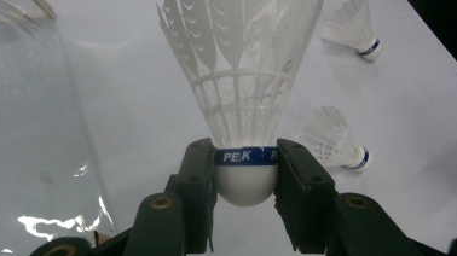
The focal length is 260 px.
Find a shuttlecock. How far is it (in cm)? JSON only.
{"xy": [327, 137], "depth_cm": 28.4}
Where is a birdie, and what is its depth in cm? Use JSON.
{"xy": [238, 39], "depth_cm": 7.8}
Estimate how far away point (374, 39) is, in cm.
33.8
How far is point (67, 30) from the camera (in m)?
0.25
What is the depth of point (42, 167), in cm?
20.1
